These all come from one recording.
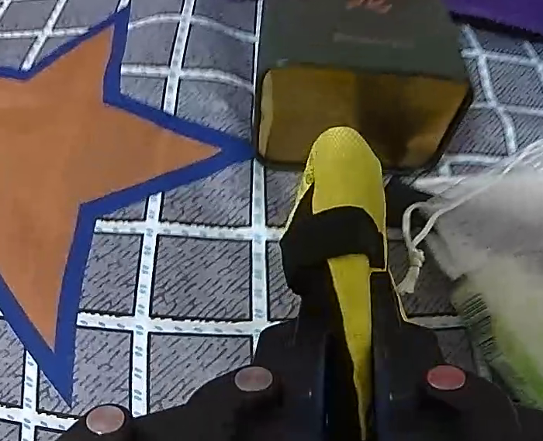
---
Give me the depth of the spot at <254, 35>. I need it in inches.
9.8 inches.
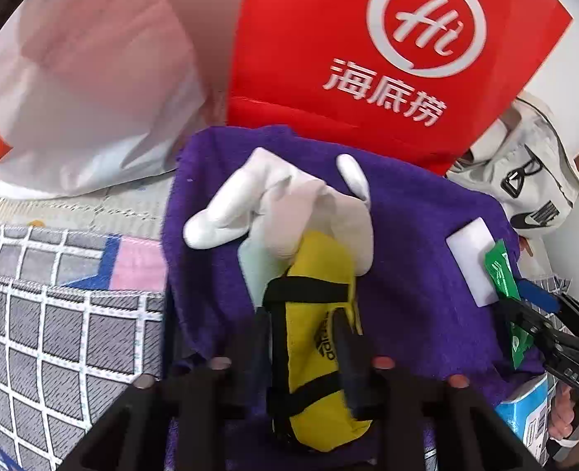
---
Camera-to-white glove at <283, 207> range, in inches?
5.2 inches.
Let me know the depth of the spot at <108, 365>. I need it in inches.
4.3 inches.
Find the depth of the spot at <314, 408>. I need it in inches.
3.7 inches.
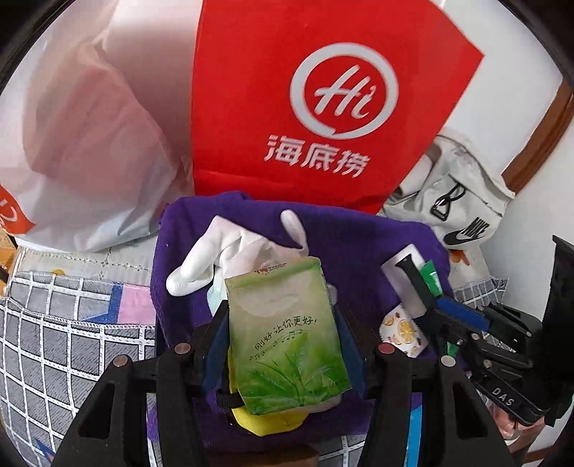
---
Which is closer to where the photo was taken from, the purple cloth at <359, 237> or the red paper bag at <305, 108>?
The red paper bag.
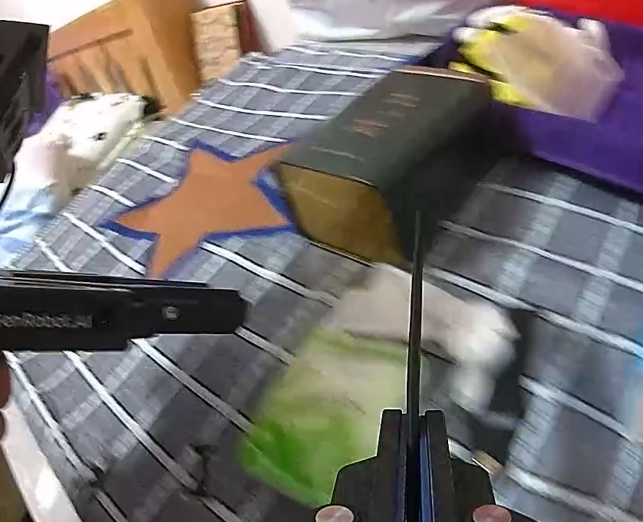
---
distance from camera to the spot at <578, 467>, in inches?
5.9 inches.
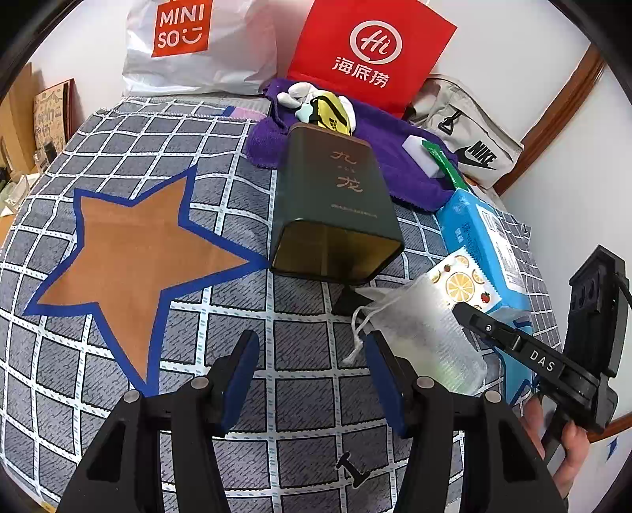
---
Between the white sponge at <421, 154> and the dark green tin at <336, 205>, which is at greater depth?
The white sponge.
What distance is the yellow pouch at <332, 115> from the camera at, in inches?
9.8 inches.
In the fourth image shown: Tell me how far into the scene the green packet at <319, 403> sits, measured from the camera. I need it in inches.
7.4 inches.
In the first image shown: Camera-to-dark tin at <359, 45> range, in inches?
6.2 inches.
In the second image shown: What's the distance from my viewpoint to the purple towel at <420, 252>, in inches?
8.0 inches.
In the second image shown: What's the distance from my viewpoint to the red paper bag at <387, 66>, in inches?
5.3 inches.
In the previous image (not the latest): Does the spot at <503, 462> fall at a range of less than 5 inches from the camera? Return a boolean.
False
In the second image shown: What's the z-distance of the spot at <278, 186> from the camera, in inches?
5.6 inches.
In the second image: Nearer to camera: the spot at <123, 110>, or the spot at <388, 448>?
The spot at <388, 448>.
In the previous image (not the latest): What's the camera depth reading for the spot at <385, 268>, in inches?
9.9 inches.
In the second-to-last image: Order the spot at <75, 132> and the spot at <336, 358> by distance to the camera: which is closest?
The spot at <336, 358>.
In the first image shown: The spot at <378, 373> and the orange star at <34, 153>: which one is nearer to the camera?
The spot at <378, 373>.
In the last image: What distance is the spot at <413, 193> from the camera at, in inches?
9.8 inches.
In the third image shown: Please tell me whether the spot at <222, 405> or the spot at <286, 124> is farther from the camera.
The spot at <286, 124>.
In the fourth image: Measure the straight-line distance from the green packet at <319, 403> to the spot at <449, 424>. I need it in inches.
2.2 inches.
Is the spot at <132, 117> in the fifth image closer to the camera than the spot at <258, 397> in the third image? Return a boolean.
False
